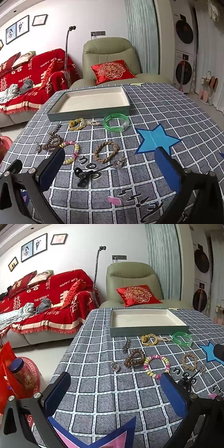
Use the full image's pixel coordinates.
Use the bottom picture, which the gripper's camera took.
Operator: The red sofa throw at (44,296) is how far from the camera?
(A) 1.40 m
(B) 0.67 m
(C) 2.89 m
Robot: (A)
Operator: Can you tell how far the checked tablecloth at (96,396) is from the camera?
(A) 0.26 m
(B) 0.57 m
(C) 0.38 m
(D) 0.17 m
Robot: (D)
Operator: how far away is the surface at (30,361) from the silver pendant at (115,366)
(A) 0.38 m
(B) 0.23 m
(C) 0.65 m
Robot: (C)
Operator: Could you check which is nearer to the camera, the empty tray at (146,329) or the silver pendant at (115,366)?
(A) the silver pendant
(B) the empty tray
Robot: (A)
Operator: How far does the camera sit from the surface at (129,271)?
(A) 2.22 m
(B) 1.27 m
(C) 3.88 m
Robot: (B)
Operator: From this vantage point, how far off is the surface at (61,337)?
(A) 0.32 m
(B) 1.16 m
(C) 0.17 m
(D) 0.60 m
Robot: (B)
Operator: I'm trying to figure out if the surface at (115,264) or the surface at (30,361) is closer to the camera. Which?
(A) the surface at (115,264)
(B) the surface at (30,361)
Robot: (B)
